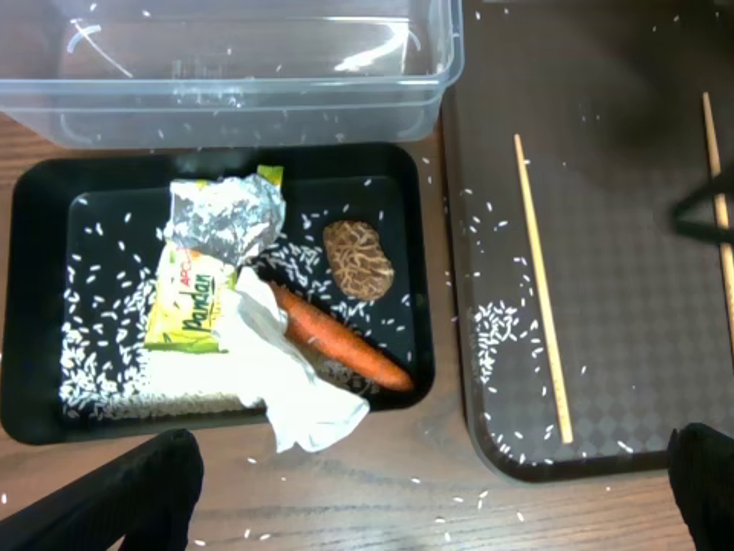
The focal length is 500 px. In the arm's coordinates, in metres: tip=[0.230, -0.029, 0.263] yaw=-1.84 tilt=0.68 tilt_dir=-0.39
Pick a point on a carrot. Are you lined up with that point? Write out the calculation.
Carrot: at (315, 329)
Going straight down, the gripper lands at: (399, 404)
Gap right in the picture: about -0.058 m
Gap up in the picture: about 0.049 m
Picture right, in the arm's axes = (cos(yaw), sin(yaw)) = (cos(-1.84), sin(-1.84)) = (-0.266, -0.964)
Picture up, in the arm's axes = (-sin(yaw), cos(yaw)) = (0.964, -0.266)
Move = gap right * picture right + gap up * picture up = -0.058 * (-0.266, -0.964) + 0.049 * (0.964, -0.266) = (0.063, 0.043) m
New position = tip + move = (0.230, -0.029) + (0.063, 0.043) = (0.293, 0.014) m
Distance to move = sqrt(0.063^2 + 0.043^2) = 0.076 m
Lined up (within 0.02 m)? 0.076 >= 0.02, so no
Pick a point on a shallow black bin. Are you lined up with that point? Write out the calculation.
Shallow black bin: at (118, 184)
Going straight down, the gripper lands at: (399, 404)
Gap right in the picture: about -0.212 m
Gap up in the picture: about 0.155 m
Picture right, in the arm's axes = (cos(yaw), sin(yaw)) = (cos(-1.84), sin(-1.84)) = (-0.266, -0.964)
Picture up, in the arm's axes = (-sin(yaw), cos(yaw)) = (0.964, -0.266)
Move = gap right * picture right + gap up * picture up = -0.212 * (-0.266, -0.964) + 0.155 * (0.964, -0.266) = (0.206, 0.163) m
New position = tip + move = (0.230, -0.029) + (0.206, 0.163) = (0.436, 0.134) m
Distance to move = sqrt(0.206^2 + 0.163^2) = 0.263 m
Lined up (within 0.02 m)? 0.263 >= 0.02, so no
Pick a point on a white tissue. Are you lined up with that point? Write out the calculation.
White tissue: at (315, 412)
Going straight down, the gripper lands at: (399, 404)
Gap right in the picture: about -0.051 m
Gap up in the picture: about -0.004 m
Picture right, in the arm's axes = (cos(yaw), sin(yaw)) = (cos(-1.84), sin(-1.84)) = (-0.266, -0.964)
Picture up, in the arm's axes = (-sin(yaw), cos(yaw)) = (0.964, -0.266)
Move = gap right * picture right + gap up * picture up = -0.051 * (-0.266, -0.964) + (-0.004) * (0.964, -0.266) = (0.010, 0.050) m
New position = tip + move = (0.230, -0.029) + (0.010, 0.050) = (0.240, 0.021) m
Distance to move = sqrt(0.010^2 + 0.050^2) = 0.051 m
Lined up (within 0.02 m)? 0.051 >= 0.02, so no
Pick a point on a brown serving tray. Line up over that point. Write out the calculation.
Brown serving tray: at (591, 74)
Going straight down, the gripper lands at: (399, 404)
Gap right in the picture: about 0.156 m
Gap up in the picture: about 0.272 m
Picture right, in the arm's axes = (cos(yaw), sin(yaw)) = (cos(-1.84), sin(-1.84)) = (-0.266, -0.964)
Picture up, in the arm's axes = (-sin(yaw), cos(yaw)) = (0.964, -0.266)
Move = gap right * picture right + gap up * picture up = 0.156 * (-0.266, -0.964) + 0.272 * (0.964, -0.266) = (0.221, -0.223) m
New position = tip + move = (0.230, -0.029) + (0.221, -0.223) = (0.451, -0.252) m
Distance to move = sqrt(0.221^2 + (-0.223)^2) = 0.314 m
Lined up already (within 0.02 m)? 0.314 >= 0.02, so no
